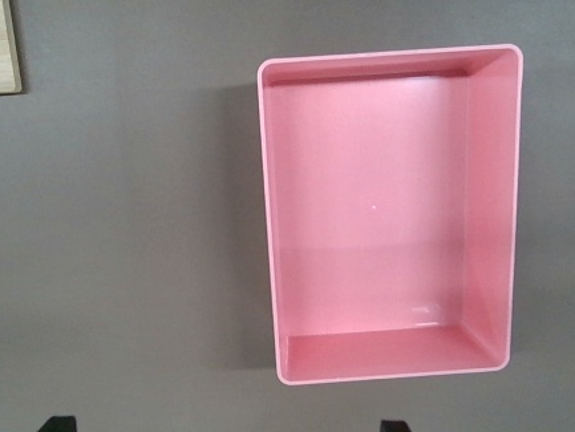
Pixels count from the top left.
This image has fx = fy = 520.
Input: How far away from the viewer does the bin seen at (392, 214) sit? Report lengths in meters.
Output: 0.594 m
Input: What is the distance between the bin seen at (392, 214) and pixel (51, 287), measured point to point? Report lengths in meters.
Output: 0.407 m
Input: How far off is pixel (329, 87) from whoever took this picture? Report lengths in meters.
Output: 0.565 m
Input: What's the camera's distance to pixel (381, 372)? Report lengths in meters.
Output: 0.526 m
